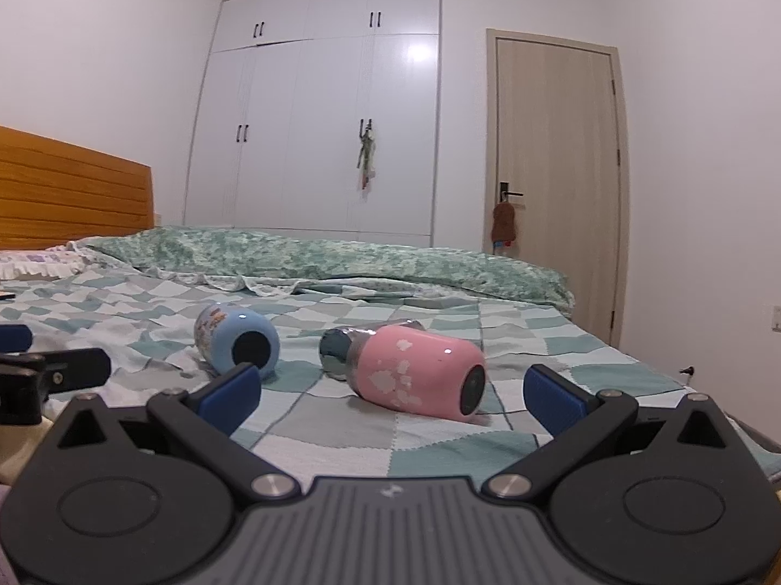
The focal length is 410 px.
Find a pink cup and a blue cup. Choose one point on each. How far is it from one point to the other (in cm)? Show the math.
Pink cup: at (415, 378), depth ≈ 32.2 cm
Blue cup: at (237, 340), depth ≈ 39.3 cm
Offset across the image ≈ 18.0 cm
Depth offset = 39.3 − 32.2 = 7.1 cm
Straight-line distance = √(offset across the image² + depth offset²) = √(18.0² + 7.1²) = 19.3 cm
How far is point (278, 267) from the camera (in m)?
1.24
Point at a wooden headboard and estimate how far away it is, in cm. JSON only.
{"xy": [51, 193], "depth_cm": 131.7}
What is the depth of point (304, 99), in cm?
239.7
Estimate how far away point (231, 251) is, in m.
1.36
